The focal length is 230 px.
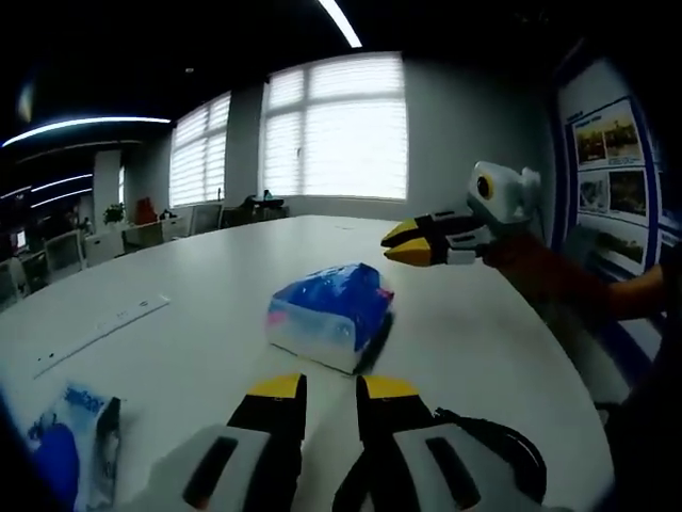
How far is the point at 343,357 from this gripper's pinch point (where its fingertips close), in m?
0.059

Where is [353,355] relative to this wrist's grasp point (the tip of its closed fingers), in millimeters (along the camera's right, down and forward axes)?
(17, 18, 51)

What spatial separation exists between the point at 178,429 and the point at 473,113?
2516mm

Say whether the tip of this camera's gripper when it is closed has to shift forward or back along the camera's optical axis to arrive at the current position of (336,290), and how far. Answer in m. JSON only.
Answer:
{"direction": "forward", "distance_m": 0.074}

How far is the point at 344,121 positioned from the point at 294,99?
78.9 centimetres

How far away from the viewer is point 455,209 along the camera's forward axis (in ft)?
0.803

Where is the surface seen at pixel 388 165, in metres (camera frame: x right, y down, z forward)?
(0.512, -1.031, 1.996)

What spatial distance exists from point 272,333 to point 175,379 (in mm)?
110

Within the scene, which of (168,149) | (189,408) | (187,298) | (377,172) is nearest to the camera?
(189,408)

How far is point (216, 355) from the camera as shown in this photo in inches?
7.53

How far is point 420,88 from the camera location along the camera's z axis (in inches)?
61.41

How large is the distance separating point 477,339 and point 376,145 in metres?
2.217

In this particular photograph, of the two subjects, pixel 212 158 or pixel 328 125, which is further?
pixel 212 158

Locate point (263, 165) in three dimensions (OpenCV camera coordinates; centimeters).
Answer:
(-91.9, -134.5, 255.3)

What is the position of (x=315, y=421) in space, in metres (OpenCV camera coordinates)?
(-0.014, 0.106, 0.134)

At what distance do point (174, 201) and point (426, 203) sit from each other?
4419mm

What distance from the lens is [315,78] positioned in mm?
1955

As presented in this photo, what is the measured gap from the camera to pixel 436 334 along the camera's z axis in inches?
9.50

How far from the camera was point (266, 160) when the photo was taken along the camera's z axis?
8.295ft

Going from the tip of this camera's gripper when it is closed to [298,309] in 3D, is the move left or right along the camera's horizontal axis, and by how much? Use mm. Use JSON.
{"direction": "left", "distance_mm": 30}

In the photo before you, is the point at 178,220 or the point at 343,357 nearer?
the point at 343,357

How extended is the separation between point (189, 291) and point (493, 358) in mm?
447

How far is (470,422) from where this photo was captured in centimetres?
10.8

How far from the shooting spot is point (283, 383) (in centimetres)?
9.1

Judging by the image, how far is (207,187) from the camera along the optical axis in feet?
10.024

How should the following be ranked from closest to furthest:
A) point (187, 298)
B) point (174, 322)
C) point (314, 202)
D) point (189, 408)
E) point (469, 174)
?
point (189, 408) → point (174, 322) → point (187, 298) → point (469, 174) → point (314, 202)

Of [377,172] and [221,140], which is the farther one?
[221,140]
